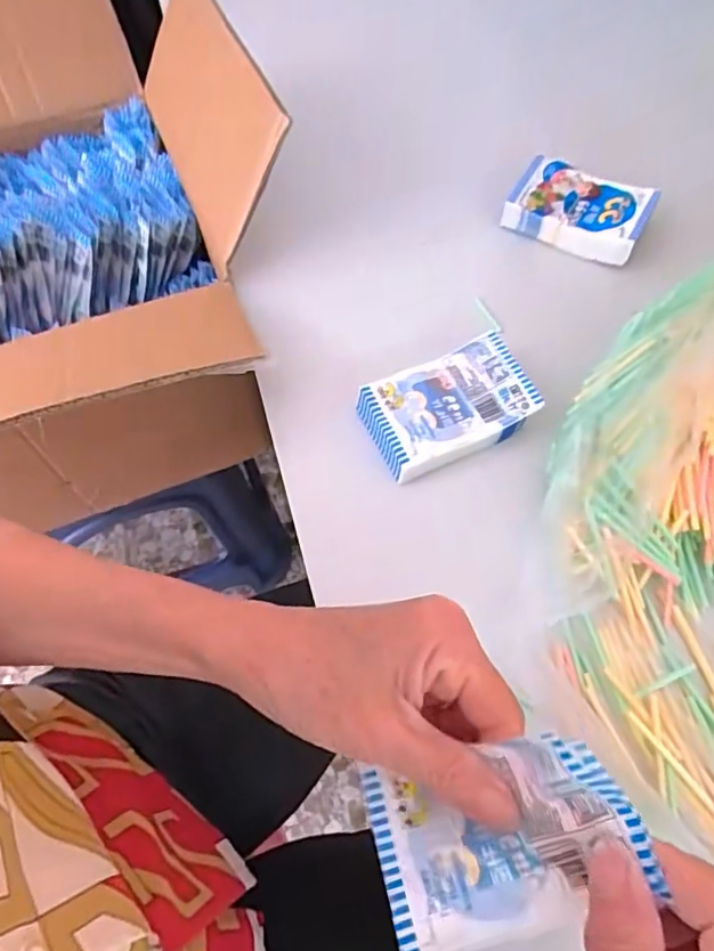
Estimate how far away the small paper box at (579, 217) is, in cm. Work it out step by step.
Edges: (512, 189), (643, 230)
Physical span ≈ 11.0 cm
Span in pixels = √((643 - 512)² + (230 - 189)²) = 137 px
Focal length ≈ 640 px
Depth = focal length × physical span / span in pixels = 640 × 11.0 / 137 = 51.4 cm
